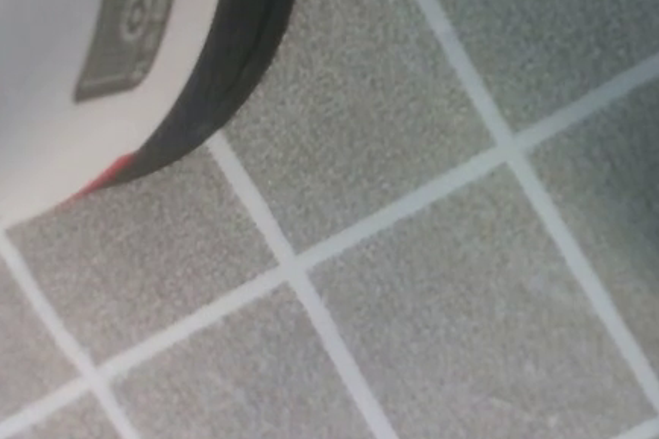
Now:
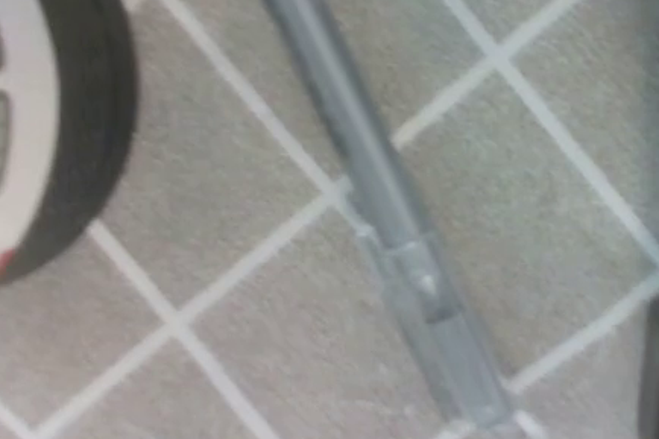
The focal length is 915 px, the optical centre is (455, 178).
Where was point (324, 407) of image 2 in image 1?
[451, 398]
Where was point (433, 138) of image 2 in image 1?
[651, 101]
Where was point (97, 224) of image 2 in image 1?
[219, 136]
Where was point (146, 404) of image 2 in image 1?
[239, 357]
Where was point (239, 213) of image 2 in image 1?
[392, 151]
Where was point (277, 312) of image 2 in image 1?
[415, 276]
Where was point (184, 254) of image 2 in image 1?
[316, 189]
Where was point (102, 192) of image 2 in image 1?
[235, 98]
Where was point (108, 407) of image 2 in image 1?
[194, 352]
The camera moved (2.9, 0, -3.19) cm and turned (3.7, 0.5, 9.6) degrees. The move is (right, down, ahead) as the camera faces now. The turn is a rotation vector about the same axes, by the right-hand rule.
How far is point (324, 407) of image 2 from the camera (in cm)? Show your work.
Same point in image 1: (451, 398)
Lens distortion: small
Without the rotation = (451, 398) rotated by (-3.7, -0.5, -9.6) degrees = (485, 459)
Parallax in x = 485 - 324 = 161 px
Pixels from centre = 485 - 455 = 30 px
Depth = (focal length * move right - pixels from centre * move ahead) / parallax = (915 * 2.9 - 30 * (-3.19)) / 161 = (2653.5 - (-95.7)) / 161 = 2749.2 / 161 = 17.1 cm
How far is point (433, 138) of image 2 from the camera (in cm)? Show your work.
Same point in image 1: (651, 101)
Lens distortion: small
Without the rotation = (651, 101) rotated by (-3.7, -0.5, -9.6) degrees = (631, 129)
Parallax in x = 631 - 433 = 198 px
Pixels from centre = 631 - 455 = 176 px
Depth = (focal length * move right - pixels from centre * move ahead) / parallax = (915 * 2.9 - 176 * (-3.19)) / 198 = (2653.5 - (-561.44)) / 198 = 3214.94 / 198 = 16.2 cm
